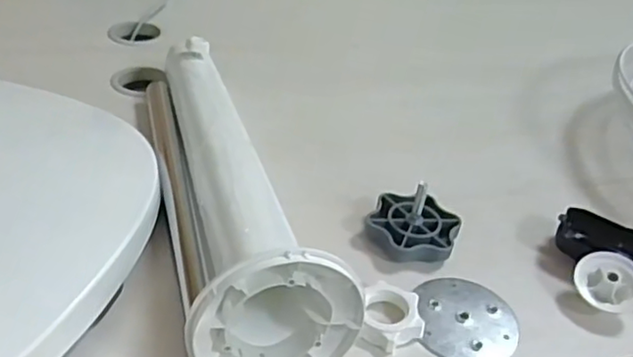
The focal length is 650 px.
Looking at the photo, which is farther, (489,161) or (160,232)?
(489,161)

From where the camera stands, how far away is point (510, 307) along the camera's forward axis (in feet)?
1.618

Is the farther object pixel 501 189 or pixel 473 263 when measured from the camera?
pixel 501 189

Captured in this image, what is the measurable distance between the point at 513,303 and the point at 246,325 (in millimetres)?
217

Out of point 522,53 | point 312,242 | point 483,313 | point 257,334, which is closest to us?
point 257,334

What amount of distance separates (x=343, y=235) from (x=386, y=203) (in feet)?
0.152

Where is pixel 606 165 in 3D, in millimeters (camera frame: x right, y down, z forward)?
(303, -13, 684)

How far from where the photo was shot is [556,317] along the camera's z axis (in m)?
0.498

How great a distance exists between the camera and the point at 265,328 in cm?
41.9

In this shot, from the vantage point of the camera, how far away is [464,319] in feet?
1.583

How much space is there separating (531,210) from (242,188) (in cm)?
28.6

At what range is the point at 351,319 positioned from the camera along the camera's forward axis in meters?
0.404

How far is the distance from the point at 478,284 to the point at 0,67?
1.814ft

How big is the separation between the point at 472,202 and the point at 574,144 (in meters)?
0.195

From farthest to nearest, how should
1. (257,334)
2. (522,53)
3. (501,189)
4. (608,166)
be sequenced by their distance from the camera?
(522,53) → (608,166) → (501,189) → (257,334)

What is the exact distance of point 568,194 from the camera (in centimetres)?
63.2

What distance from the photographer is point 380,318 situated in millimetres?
473

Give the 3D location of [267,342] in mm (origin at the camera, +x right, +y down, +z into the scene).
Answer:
(-31, 104, 413)

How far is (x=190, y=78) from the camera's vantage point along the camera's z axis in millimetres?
620

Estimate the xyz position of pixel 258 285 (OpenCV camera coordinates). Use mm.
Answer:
(-33, 61, 373)

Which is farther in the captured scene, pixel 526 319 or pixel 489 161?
pixel 489 161

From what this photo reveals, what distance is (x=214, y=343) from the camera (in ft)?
1.281

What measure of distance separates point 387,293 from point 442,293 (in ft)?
0.176
